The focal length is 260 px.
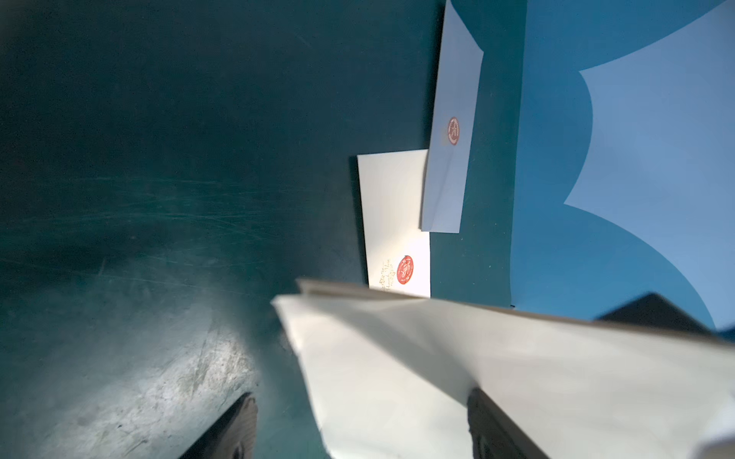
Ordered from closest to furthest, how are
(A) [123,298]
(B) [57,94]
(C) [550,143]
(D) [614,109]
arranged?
(B) [57,94]
(A) [123,298]
(D) [614,109]
(C) [550,143]

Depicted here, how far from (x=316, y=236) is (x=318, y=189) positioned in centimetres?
3.3

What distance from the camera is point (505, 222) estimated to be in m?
0.50

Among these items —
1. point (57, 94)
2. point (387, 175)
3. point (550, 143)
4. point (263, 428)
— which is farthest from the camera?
point (550, 143)

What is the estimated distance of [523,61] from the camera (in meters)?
0.44

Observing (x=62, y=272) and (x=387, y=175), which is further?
(x=387, y=175)

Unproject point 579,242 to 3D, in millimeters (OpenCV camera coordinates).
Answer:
(425, -5, 505)

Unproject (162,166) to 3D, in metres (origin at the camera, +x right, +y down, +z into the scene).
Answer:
(-0.098, -0.036, 0.124)

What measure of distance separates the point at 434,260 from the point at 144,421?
0.948 feet

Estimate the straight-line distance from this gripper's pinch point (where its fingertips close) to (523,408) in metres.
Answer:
0.06

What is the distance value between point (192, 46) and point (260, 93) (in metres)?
0.04

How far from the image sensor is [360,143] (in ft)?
0.69

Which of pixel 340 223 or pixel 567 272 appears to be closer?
pixel 340 223

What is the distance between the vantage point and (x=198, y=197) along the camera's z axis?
0.449 ft

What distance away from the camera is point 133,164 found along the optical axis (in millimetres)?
117

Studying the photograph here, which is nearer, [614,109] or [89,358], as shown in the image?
[89,358]

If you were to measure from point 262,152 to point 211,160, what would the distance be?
29 millimetres

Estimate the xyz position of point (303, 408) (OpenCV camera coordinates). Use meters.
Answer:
(-0.049, 0.125, 0.210)

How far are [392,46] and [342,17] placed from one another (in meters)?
0.06

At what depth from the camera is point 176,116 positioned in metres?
0.12

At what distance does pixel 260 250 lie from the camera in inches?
6.50

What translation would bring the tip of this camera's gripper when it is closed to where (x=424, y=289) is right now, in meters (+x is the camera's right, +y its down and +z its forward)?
(0.076, 0.001, 0.224)

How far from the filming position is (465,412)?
11.8 cm

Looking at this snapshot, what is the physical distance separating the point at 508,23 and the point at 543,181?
0.26 metres

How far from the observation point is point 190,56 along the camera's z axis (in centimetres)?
12.6

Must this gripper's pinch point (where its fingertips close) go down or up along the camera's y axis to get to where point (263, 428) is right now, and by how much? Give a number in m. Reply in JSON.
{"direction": "down", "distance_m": 0.075}

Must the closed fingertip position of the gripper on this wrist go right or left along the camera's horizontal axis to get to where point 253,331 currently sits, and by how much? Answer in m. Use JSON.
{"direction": "left", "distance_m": 0.073}
